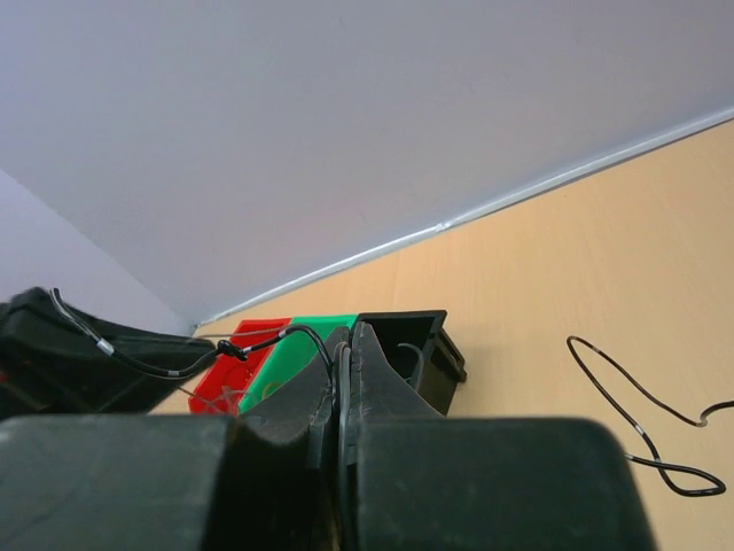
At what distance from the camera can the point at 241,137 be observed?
68.9 cm

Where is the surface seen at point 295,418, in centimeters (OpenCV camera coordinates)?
(-1.2, 2.3, 7.6)

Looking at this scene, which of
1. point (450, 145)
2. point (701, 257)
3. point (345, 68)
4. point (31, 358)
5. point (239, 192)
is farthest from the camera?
point (239, 192)

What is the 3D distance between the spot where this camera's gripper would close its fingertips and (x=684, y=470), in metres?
0.31

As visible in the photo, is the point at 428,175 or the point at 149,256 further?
the point at 149,256

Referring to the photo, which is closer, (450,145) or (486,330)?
(486,330)

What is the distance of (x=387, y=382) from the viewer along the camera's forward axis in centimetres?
9.5

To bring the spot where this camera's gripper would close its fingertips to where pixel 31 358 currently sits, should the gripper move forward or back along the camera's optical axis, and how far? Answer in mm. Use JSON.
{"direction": "forward", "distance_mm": 108}

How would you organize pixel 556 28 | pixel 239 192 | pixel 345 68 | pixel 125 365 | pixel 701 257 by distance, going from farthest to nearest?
1. pixel 239 192
2. pixel 345 68
3. pixel 556 28
4. pixel 701 257
5. pixel 125 365

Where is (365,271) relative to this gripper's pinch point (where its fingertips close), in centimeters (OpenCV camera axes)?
(-0.1, -3.1, 60.3)

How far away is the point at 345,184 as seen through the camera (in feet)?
2.36

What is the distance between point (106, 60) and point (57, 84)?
102mm

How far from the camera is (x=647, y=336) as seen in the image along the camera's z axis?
0.41m

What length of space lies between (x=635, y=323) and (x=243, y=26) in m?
0.57

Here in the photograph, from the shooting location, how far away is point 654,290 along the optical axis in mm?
436

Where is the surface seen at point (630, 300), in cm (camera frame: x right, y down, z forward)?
(25.8, 2.1, 44.4)

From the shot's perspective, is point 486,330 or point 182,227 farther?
point 182,227

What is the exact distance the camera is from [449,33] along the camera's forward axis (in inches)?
21.60

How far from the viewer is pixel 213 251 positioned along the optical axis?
0.87 meters

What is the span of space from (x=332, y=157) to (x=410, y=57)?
186 millimetres

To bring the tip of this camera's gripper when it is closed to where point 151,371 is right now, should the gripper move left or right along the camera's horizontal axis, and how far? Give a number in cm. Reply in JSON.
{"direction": "left", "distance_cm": 14.1}

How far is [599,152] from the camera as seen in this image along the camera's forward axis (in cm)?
61.9

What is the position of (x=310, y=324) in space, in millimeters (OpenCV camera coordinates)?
(-77, 59, 593)

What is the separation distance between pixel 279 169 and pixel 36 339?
507 mm

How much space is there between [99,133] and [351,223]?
430 mm

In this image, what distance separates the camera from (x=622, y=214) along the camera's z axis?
531 mm

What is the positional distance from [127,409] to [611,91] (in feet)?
2.06
